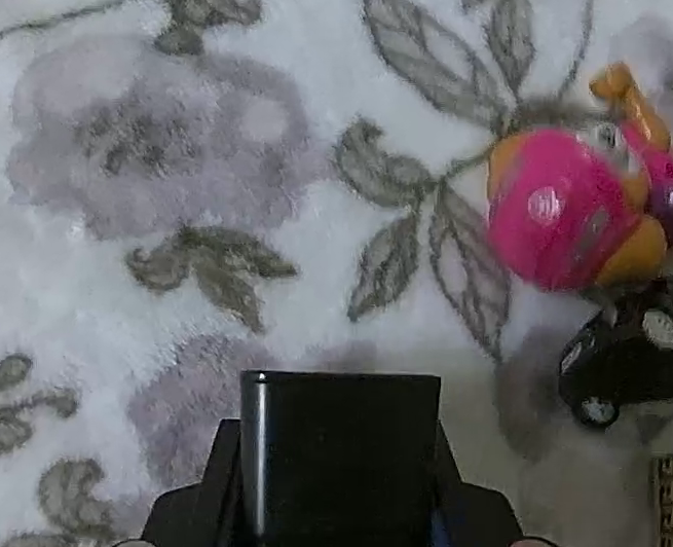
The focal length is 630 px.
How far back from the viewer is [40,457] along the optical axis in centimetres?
11.7

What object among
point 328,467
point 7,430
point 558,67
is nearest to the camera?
point 328,467

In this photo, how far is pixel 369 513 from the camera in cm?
9.4

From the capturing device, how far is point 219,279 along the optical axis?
136 mm

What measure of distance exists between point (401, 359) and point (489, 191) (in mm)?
48

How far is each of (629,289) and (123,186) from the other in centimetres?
11.9

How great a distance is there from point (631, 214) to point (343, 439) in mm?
82

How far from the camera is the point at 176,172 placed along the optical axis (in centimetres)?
13.9

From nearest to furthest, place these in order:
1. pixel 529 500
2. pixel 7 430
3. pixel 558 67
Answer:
1. pixel 7 430
2. pixel 529 500
3. pixel 558 67

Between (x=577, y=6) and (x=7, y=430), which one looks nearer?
(x=7, y=430)

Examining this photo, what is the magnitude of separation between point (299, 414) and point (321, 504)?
15mm

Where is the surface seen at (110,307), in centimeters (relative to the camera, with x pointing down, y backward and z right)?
(0.7, -12.8, -4.8)

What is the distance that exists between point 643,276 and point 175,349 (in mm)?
106

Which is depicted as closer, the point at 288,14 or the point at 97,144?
the point at 97,144

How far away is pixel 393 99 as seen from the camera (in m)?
0.158

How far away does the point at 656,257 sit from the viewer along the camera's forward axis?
13.3cm

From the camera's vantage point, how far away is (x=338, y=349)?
13.8 centimetres

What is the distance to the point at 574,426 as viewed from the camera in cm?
14.7

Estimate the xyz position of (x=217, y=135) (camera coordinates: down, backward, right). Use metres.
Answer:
(-0.032, -0.144, -0.028)

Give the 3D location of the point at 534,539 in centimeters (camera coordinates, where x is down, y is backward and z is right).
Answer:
(3.8, -8.3, 2.9)

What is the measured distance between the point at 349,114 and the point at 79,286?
7.7cm

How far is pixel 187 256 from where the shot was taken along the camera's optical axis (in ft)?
0.444
